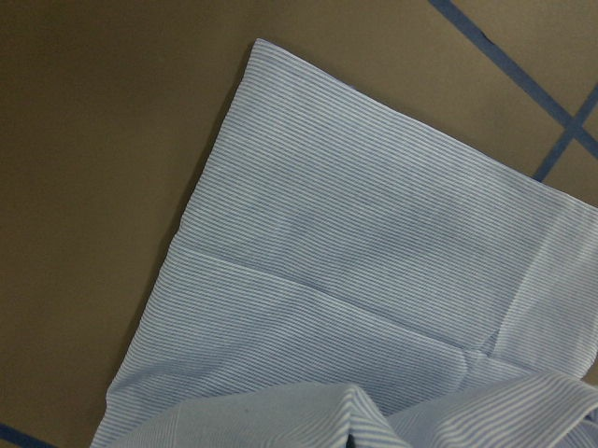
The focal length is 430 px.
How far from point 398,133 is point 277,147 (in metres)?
0.077

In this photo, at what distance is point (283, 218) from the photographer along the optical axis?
0.262m

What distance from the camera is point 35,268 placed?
25.8 cm

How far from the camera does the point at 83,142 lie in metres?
0.249

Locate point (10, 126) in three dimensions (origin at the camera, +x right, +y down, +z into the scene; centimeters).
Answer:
(-16.1, -5.6, 24.1)

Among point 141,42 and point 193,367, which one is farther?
point 193,367

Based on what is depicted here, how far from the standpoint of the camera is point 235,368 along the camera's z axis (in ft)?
0.906

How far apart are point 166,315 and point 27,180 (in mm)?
110

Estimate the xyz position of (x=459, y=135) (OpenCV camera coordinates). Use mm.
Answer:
(107, -61, 292)

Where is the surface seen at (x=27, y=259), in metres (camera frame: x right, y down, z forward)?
(-0.160, 0.020, 0.256)

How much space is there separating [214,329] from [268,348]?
3.7 centimetres

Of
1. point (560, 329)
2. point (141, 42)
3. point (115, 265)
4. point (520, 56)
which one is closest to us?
point (141, 42)

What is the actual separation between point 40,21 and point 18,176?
86 mm

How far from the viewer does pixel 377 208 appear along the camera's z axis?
0.273 meters

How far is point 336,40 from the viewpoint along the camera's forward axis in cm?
26.5

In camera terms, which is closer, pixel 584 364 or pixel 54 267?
pixel 54 267

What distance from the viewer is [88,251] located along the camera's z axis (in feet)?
0.857

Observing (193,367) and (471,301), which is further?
(471,301)

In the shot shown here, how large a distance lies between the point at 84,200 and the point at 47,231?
29 millimetres

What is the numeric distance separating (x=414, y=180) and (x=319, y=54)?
9.8cm

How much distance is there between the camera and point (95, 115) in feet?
0.812

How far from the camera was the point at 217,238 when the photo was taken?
25.8 cm

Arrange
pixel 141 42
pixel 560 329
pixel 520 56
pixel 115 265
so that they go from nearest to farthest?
pixel 141 42 → pixel 115 265 → pixel 520 56 → pixel 560 329
